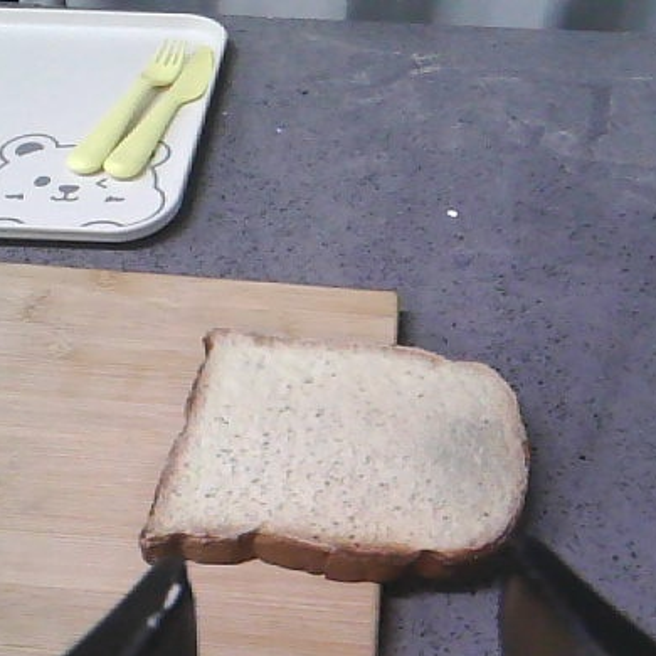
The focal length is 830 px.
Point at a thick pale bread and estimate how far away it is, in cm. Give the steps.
Position in the image: (333, 461)
Edges: (176, 444), (527, 479)
Apparent size = sqrt((527 - 176)**2 + (479 - 444)**2) = 353 px
Real size ~ 13.6 cm
Depth = focal length * real size / apparent size = 830 * 13.6 / 353 = 32.0 cm
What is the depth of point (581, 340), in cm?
41.3
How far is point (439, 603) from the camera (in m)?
0.316
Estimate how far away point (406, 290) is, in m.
0.437
